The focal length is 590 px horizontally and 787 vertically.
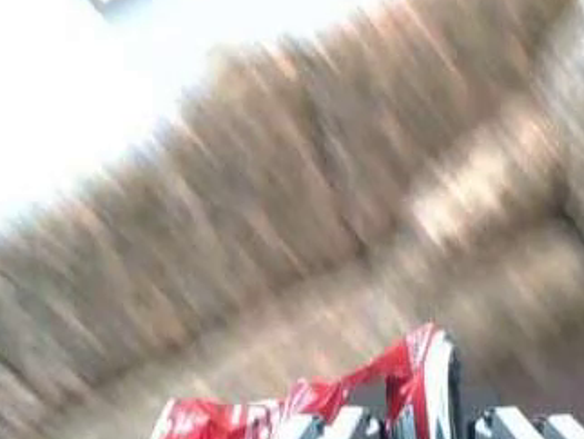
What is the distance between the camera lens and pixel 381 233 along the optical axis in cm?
138.2

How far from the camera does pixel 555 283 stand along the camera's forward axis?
0.882 m

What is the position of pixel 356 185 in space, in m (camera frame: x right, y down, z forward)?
(0.156, -0.060, 1.396)

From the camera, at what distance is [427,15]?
133.2cm

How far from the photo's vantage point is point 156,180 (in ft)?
5.059

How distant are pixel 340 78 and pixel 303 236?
0.296 meters

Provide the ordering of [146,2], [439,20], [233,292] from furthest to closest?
1. [146,2]
2. [233,292]
3. [439,20]

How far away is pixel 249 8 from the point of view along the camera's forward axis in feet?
5.453

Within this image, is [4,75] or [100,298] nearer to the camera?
[100,298]

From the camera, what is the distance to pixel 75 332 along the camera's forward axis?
1614mm

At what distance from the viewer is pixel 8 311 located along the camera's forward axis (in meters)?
1.665

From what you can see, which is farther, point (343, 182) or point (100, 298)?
point (100, 298)

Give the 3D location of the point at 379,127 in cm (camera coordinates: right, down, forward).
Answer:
(20.8, -16.1, 136.5)

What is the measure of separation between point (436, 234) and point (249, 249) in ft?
1.885

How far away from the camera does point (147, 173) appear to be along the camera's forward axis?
5.039 feet

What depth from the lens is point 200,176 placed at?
149.8 centimetres

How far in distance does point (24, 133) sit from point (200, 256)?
0.682 meters

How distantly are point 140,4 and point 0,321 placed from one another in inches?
28.64

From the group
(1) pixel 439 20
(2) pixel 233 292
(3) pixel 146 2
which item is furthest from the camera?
(3) pixel 146 2

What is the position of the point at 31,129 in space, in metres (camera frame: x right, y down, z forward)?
(-0.735, -0.195, 1.838)

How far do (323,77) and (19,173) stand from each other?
0.985 meters

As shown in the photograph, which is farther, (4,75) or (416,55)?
(4,75)

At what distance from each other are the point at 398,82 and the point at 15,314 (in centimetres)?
108.5
